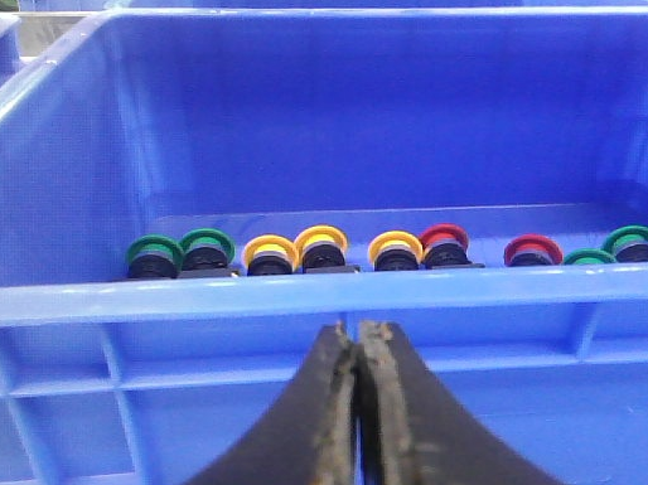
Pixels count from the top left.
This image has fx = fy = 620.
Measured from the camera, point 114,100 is 16 inches away.
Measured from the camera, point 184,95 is 17 inches away.
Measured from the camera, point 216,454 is 8 inches away.
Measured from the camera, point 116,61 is 16 inches away.
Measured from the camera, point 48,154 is 12 inches away.
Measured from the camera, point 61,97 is 13 inches away.
